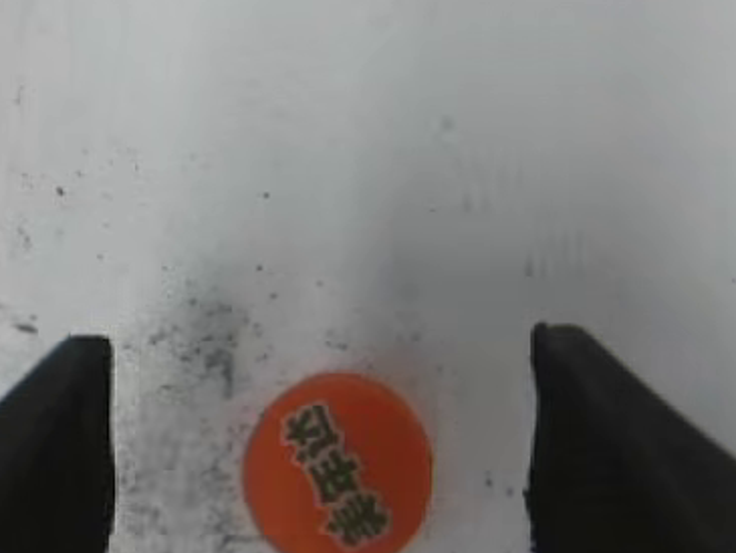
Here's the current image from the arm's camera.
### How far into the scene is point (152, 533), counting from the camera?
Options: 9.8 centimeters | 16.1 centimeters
16.1 centimeters

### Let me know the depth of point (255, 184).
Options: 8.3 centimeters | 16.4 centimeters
16.4 centimeters

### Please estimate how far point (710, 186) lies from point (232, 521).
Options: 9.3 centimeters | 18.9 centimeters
9.3 centimeters

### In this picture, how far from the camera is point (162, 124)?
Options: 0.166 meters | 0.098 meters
0.166 meters

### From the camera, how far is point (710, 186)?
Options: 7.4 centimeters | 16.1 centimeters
16.1 centimeters

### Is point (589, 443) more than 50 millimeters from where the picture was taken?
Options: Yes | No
Yes

